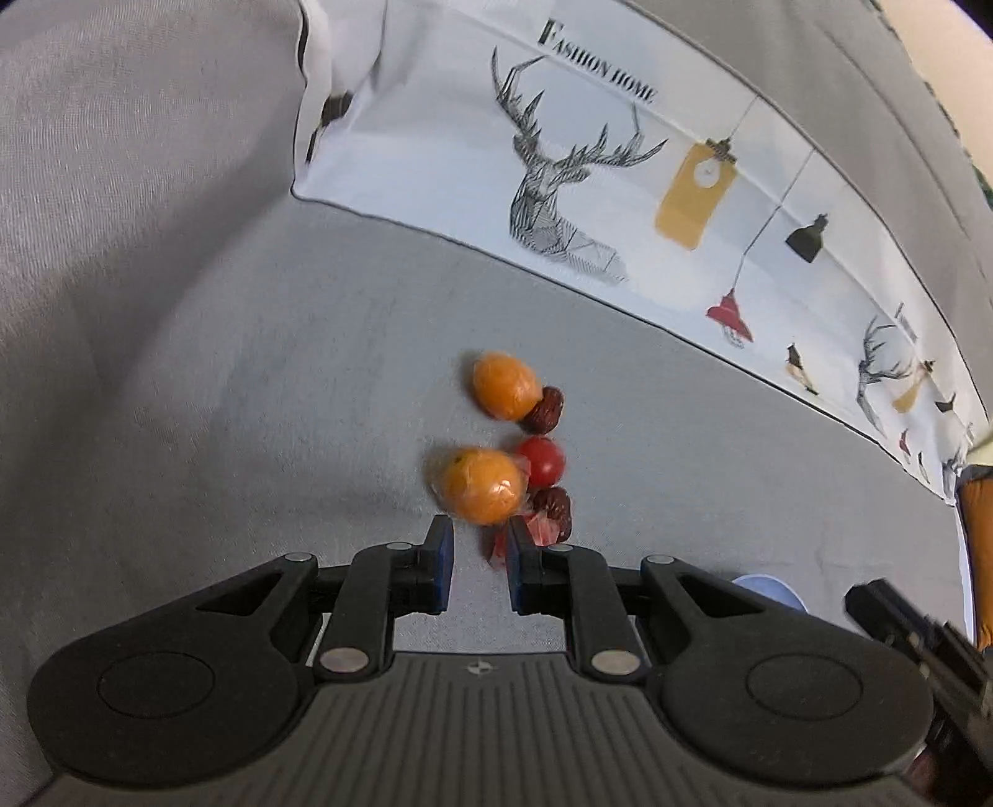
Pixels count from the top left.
Q: distance from the red tomato at 546,458 to the orange fruit at 508,388? Roughly is fine. Don't use digits.
A: Four centimetres.
Q: Judging by the image, how wide do you think the orange fruit at 508,388 is? Roughly is fine. Don't use digits.
A: Four centimetres.
